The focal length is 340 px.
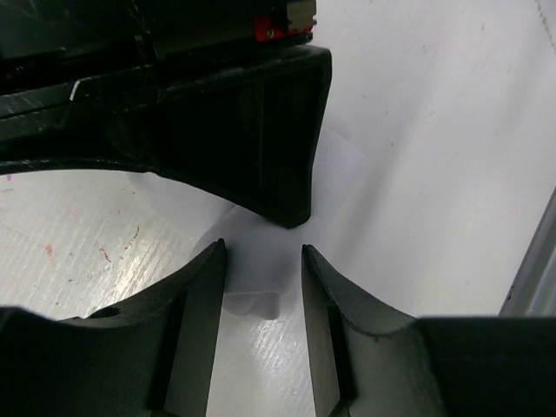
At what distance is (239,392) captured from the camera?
185mm

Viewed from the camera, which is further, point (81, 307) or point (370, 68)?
point (370, 68)

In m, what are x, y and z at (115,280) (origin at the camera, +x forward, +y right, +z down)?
(0.177, -0.084, 0.036)

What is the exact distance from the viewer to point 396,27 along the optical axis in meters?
0.201

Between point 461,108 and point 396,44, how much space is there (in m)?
0.056

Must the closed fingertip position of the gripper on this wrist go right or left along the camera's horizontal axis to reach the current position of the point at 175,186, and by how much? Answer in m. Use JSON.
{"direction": "left", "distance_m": 0.048}

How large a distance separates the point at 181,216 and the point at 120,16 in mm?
120

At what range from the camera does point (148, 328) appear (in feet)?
0.206

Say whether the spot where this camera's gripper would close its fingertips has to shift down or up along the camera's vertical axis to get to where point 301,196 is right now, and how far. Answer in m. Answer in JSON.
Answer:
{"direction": "up", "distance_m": 0.024}

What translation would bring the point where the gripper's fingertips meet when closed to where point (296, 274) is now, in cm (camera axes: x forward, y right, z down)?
(4.0, 1.7, 1.8)

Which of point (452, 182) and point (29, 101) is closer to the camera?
point (29, 101)

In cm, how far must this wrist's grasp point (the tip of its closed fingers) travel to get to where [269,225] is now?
3.6

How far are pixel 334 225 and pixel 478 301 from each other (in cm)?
10.4

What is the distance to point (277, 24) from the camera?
95mm

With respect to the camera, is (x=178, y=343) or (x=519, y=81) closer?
(x=178, y=343)

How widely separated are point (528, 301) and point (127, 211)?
0.246 m

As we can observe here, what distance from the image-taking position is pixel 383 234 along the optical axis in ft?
0.652

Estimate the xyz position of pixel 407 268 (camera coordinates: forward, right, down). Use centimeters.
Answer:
(20.1, 7.7, 3.4)

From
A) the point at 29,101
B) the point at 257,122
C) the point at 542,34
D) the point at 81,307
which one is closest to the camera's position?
the point at 29,101

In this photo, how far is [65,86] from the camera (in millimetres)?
76

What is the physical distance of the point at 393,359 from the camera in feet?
0.140

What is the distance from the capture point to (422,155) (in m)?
0.203

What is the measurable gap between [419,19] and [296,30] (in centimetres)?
15.0

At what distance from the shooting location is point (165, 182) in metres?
0.181

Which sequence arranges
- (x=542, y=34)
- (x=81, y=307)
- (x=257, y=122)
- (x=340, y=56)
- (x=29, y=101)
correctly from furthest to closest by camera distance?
(x=542, y=34), (x=340, y=56), (x=81, y=307), (x=257, y=122), (x=29, y=101)

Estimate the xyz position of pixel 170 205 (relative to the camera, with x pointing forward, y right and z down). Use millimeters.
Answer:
(181, -56, -3)

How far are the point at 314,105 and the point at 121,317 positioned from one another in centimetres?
8.6
